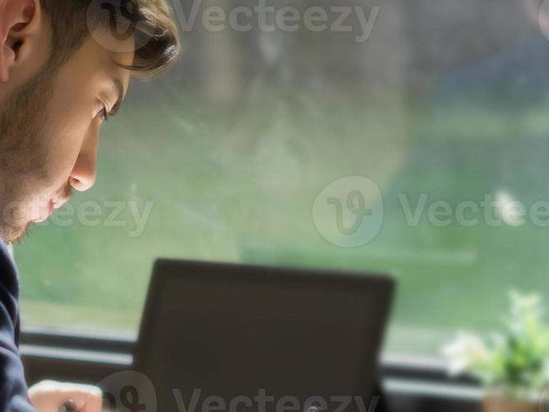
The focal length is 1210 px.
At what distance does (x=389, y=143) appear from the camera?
1795 mm

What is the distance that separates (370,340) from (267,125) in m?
0.39

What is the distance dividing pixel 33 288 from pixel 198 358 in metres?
0.43

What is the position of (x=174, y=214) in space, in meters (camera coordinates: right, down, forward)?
(-0.16, 0.01, 1.92)

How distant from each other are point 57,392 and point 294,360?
39 cm

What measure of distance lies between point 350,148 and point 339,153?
2 centimetres

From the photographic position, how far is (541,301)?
5.79 ft

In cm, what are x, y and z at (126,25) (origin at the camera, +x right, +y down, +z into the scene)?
(-14, -17, 115)

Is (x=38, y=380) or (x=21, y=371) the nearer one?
(x=21, y=371)

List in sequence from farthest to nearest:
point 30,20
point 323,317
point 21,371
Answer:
point 323,317 → point 30,20 → point 21,371

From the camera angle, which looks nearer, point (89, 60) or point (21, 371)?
point (21, 371)

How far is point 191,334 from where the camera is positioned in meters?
1.73

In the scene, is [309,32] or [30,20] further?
[309,32]

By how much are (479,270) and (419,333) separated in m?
0.13

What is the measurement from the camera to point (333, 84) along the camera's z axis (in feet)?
5.95

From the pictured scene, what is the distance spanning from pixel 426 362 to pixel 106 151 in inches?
23.8

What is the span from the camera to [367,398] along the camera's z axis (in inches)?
64.8

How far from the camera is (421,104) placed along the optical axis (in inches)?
69.9

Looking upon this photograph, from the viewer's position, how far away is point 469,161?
1765 mm

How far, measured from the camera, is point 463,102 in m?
1.76

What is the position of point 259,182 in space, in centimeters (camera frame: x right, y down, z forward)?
(-2, -4, 187)

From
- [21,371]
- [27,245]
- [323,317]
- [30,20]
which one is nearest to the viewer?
[21,371]

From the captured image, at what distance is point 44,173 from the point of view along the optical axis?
3.69 feet
